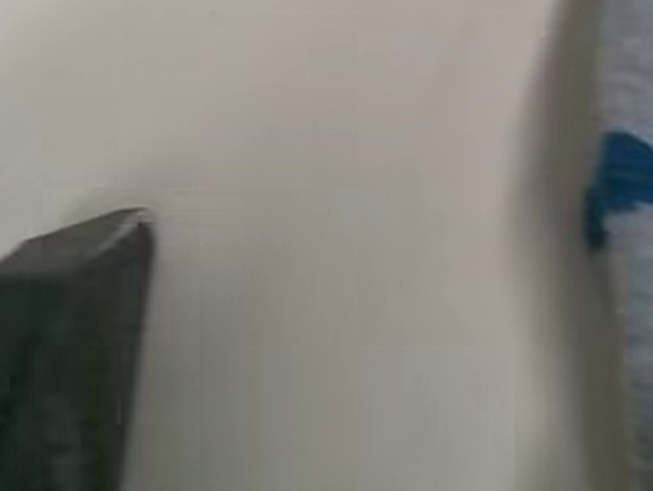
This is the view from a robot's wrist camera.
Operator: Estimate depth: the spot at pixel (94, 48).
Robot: I'd say 10.9 centimeters.
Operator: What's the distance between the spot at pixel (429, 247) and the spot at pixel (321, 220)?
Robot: About 1.2 centimeters apart.
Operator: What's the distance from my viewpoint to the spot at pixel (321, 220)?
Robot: I'd estimate 10.7 centimeters.
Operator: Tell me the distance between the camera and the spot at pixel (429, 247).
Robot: Maybe 10.8 centimeters.
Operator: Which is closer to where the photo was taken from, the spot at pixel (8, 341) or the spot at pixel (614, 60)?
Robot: The spot at pixel (8, 341) sits closer.
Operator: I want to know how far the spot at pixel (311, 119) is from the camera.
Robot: 11.1 centimeters or so.
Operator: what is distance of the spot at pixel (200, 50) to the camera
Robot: I'd say 11.1 centimeters.
